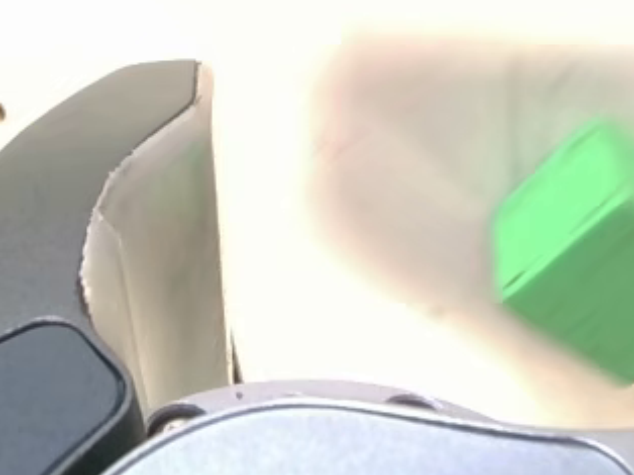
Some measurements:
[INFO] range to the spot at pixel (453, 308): 253 millimetres
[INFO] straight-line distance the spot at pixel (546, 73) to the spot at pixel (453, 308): 81 millimetres
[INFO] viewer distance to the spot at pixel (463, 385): 272 millimetres
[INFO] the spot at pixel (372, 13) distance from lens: 201 millimetres
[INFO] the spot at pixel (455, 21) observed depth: 199 millimetres
